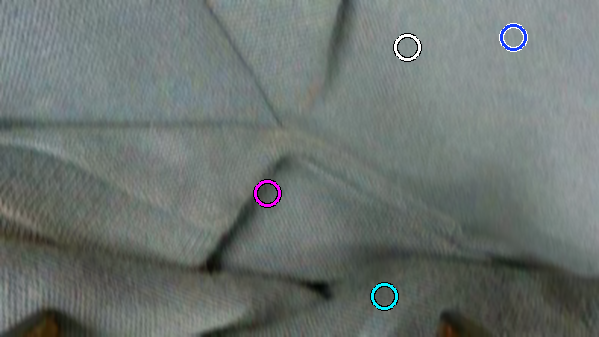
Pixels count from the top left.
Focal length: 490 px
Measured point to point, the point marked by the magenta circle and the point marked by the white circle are 77 mm apart.
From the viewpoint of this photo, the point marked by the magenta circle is 131 mm away.
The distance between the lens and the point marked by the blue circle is 178 mm.
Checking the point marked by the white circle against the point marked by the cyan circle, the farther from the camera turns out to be the point marked by the white circle.
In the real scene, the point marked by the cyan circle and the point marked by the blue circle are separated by 109 mm, point to point.
